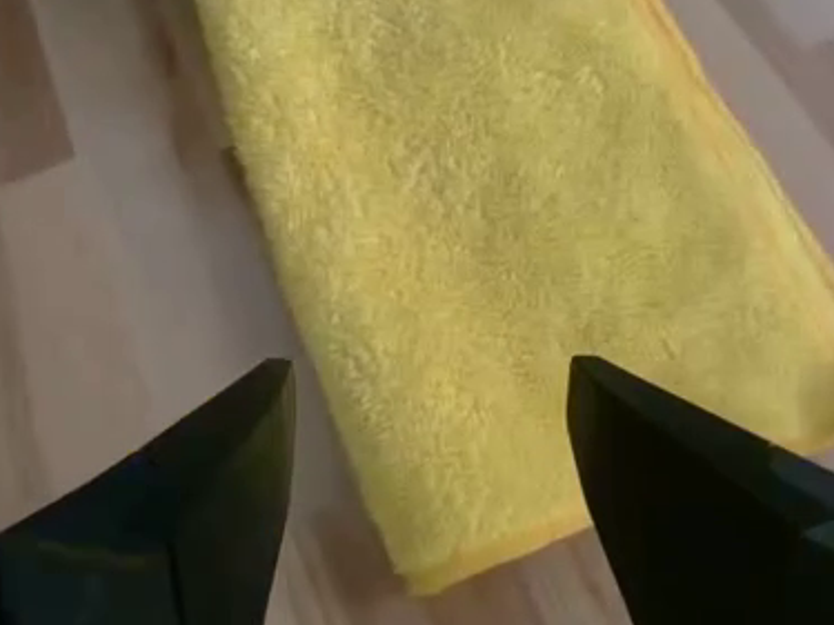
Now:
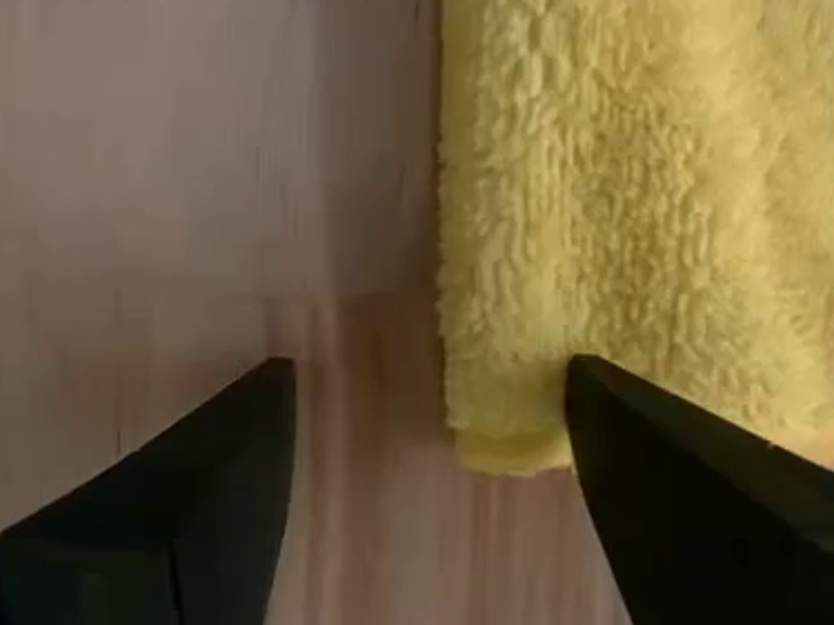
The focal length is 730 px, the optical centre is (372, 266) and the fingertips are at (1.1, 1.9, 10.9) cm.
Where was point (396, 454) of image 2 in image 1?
[375, 606]
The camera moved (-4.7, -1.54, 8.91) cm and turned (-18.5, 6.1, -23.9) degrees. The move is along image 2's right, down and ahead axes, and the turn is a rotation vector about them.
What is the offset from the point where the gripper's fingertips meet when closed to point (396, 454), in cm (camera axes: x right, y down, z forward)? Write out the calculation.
Same point in image 1: (375, 606)
Lens distortion: small
With the camera's turn undone = (375, 606) rotated by (18.5, -6.1, 23.9) degrees = (220, 317)
Shift in x = 220 - 396 = -176 px
Pixels from centre = 220 - 372 = -152 px
Depth = (focal length * move right - pixels from centre * move ahead) / shift = (730 * (-4.7) - (-152) * 8.91) / (-176) = (-3431 - (-1354.32)) / (-176) = -2076.68 / (-176) = 11.8 cm
Right of the camera = (x - centre x) * depth / focal length = (396 - 372) * 11.8 / 730 = 0.4 cm
Down from the camera = (y - centre y) * depth / focal length = (454 - 266) * 11.8 / 730 = 3.0 cm
From the fingertips = (right, down, depth) - fingertips = (0.4, 3.0, 11.8) - (1.1, 1.9, 10.9) = (-0.7, 1.1, 0.9) cm
Between the fingers? maybe
